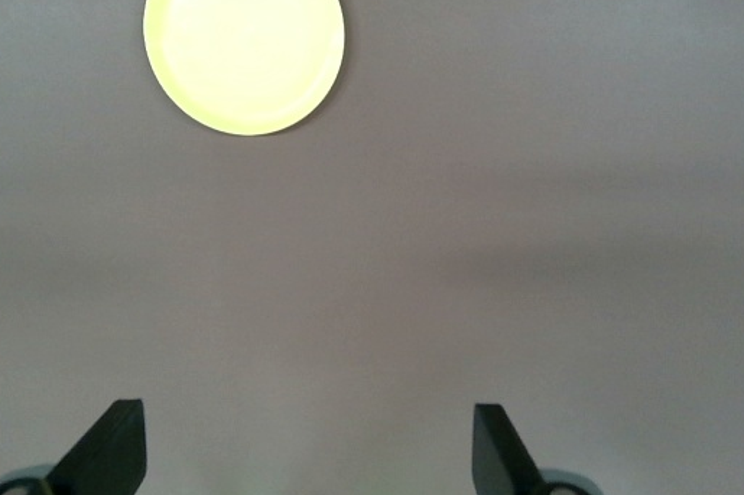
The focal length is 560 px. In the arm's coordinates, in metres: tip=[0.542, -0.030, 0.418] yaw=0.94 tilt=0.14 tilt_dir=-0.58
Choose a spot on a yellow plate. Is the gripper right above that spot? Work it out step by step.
Yellow plate: pixel (243, 23)
Spot straight below the gripper: (334, 167)
Gap right in the image ~ -0.083 m
Gap up in the image ~ 0.139 m
Image right, in the arm's axes = (cos(yaw), sin(yaw)) = (cos(0.94), sin(0.94)) = (0.590, 0.808)
Image up, in the arm's axes = (-sin(yaw), cos(yaw)) = (-0.808, 0.590)
Move = gap right * image right + gap up * image up = -0.083 * (0.590, 0.808) + 0.139 * (-0.808, 0.590) = (-0.161, 0.015) m
New position = tip + move = (0.542, -0.030) + (-0.161, 0.015) = (0.381, -0.015) m
Distance to move = sqrt((-0.161)**2 + 0.015**2) = 0.162 m
Lined up (within 0.02 m)? 0.162 >= 0.02, so no
